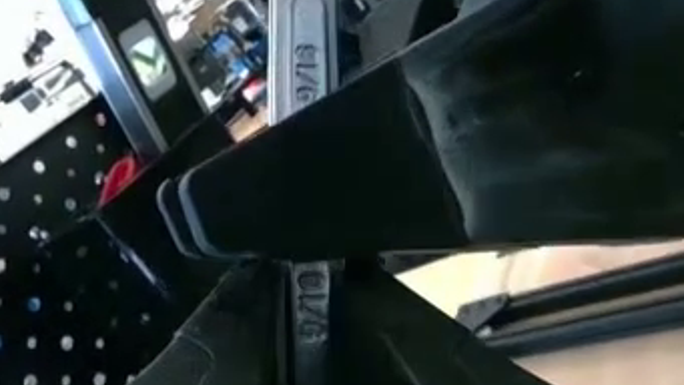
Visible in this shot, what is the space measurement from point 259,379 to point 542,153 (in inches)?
2.01

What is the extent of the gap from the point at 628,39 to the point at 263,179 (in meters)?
0.050

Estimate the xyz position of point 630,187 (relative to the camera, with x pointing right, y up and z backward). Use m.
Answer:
(0.037, 0.001, -0.090)

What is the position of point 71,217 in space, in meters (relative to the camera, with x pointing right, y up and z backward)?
(-0.144, -0.013, -0.330)

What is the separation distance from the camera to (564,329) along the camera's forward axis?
2.069 ft

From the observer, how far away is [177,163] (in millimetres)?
273

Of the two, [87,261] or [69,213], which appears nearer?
[87,261]

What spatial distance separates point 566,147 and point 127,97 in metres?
0.212

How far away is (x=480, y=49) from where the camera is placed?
0.091 metres

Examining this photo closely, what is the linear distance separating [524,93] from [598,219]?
0.019 m

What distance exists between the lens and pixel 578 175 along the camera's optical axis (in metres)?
0.092

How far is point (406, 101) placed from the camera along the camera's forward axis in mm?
93

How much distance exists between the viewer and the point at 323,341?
9.3cm

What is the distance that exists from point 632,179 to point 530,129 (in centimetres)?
1.4

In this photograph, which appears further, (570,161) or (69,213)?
(69,213)

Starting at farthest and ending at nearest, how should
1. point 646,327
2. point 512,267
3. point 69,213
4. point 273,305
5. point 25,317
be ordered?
1. point 512,267
2. point 646,327
3. point 69,213
4. point 25,317
5. point 273,305

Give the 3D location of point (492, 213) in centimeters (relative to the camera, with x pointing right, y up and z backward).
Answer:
(2.0, -0.3, -9.4)

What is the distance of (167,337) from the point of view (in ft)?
0.960

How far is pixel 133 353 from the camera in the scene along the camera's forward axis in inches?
12.81

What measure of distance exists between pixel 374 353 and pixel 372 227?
1.9cm

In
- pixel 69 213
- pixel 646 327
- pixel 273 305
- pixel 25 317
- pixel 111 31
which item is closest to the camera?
pixel 273 305

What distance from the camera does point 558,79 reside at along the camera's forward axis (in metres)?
0.090

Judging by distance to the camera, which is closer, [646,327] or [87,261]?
[87,261]
